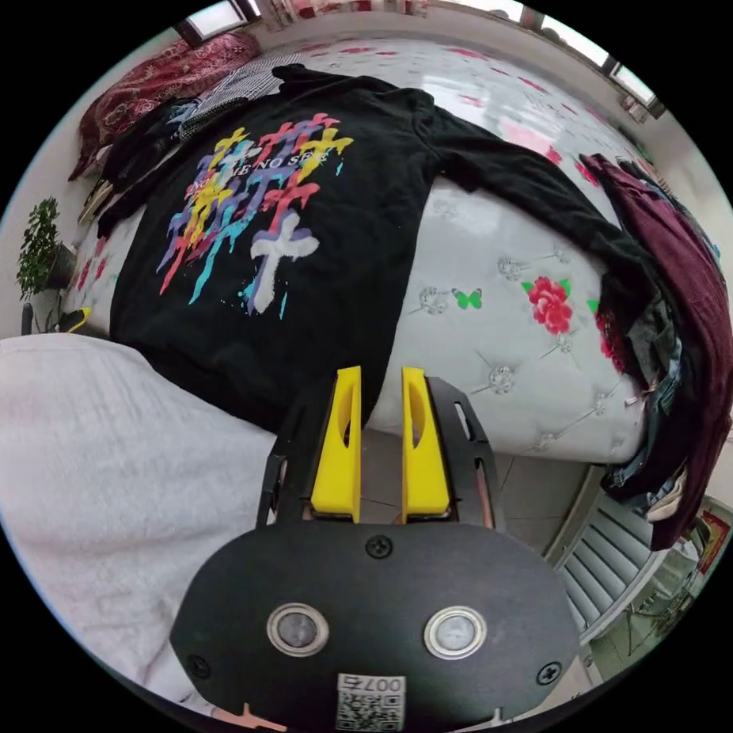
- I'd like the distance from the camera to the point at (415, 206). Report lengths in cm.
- It's 23.8 cm away.
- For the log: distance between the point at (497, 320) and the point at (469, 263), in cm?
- My estimate is 8.0 cm.
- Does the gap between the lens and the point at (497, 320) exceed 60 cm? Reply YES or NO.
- NO.
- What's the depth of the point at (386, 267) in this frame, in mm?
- Close to 241 mm.
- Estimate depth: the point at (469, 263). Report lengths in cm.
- I'd say 24.7 cm.
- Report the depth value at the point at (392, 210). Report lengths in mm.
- Roughly 240 mm.
